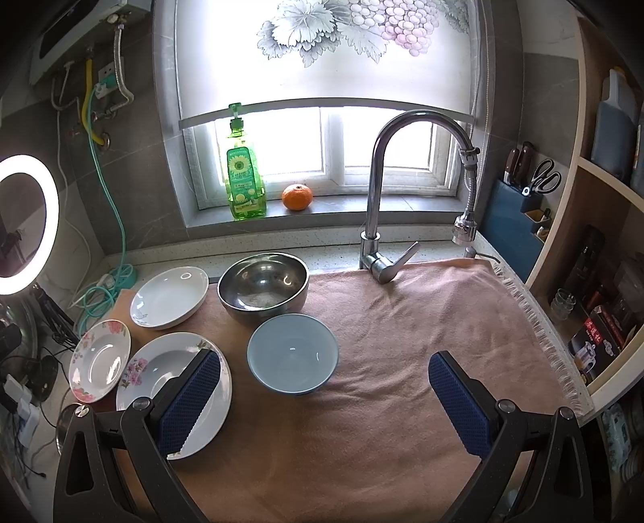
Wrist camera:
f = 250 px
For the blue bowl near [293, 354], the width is 112 millimetres.
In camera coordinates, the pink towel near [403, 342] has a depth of 363 millimetres.
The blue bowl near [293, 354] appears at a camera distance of 316 millimetres.
